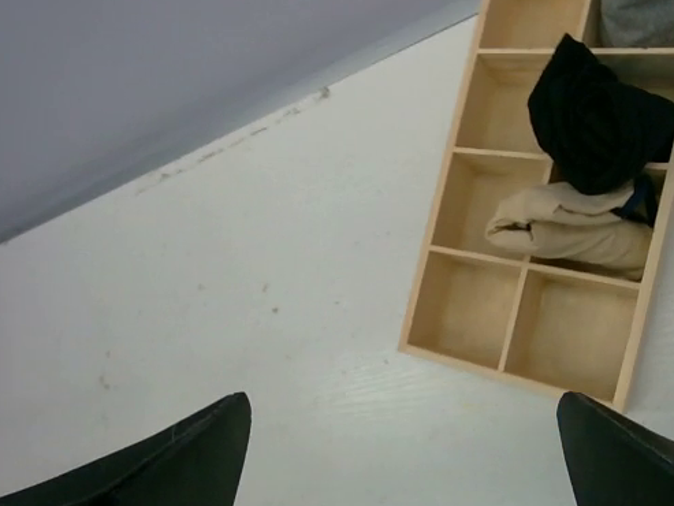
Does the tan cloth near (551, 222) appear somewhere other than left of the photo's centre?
yes

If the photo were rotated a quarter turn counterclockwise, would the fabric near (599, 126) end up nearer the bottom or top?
top

